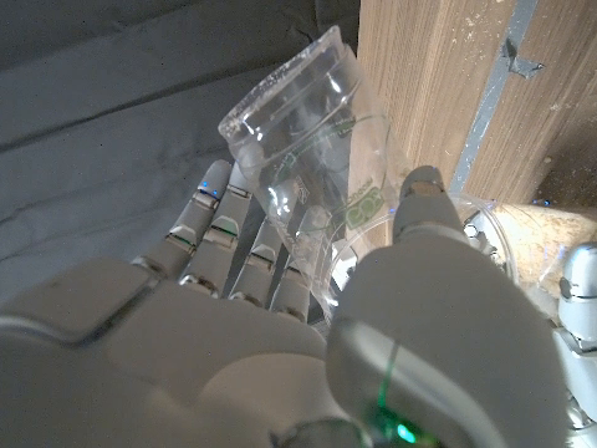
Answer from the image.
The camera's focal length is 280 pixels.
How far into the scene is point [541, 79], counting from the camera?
27.1 cm
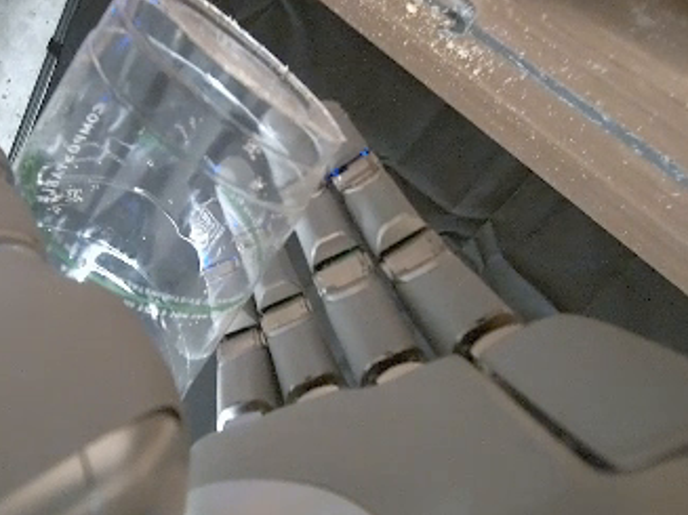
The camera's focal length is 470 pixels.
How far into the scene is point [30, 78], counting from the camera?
88.1 cm
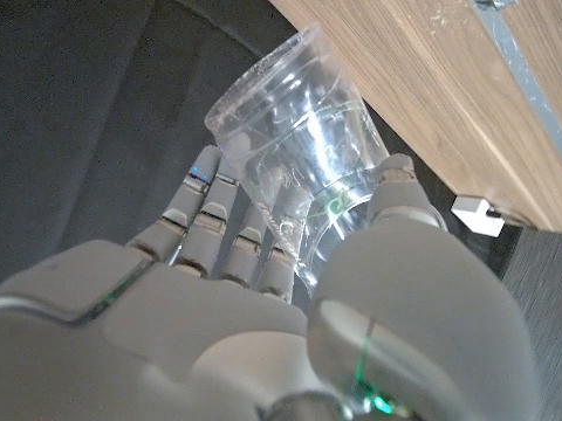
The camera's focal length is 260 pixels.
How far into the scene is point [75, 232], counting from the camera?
41.9 cm
